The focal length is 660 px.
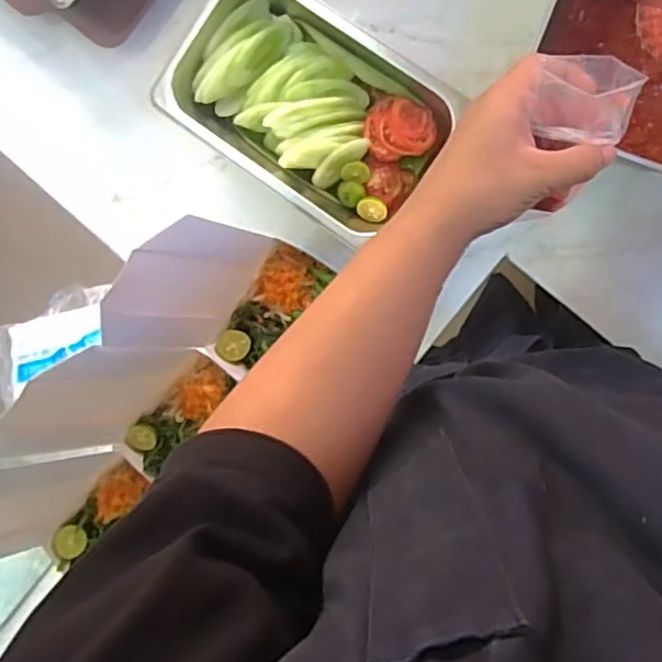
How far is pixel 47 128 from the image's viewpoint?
0.73 meters

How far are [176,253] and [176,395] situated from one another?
0.19 meters

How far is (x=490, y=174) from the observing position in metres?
0.37

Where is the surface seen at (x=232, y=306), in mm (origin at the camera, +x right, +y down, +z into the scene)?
(-86, -30, 627)

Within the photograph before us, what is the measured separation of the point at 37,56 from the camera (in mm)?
688

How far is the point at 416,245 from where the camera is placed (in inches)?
14.62

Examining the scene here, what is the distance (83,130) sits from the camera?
0.74 m

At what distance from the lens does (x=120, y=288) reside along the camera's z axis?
494mm

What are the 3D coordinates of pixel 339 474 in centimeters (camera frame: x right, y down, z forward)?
(0.8, 7.3, 38.1)

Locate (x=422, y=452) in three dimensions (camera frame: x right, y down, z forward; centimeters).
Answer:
(5.1, 6.0, 36.2)

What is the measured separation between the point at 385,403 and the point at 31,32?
0.55 m

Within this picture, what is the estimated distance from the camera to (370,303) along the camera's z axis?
0.37 metres

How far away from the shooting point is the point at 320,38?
56.4cm

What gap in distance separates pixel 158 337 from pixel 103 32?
305 mm

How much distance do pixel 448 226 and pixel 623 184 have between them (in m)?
0.28

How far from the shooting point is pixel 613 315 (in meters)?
0.58

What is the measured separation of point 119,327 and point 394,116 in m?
0.28

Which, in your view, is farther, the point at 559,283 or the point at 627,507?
the point at 559,283

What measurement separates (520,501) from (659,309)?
1.238 feet
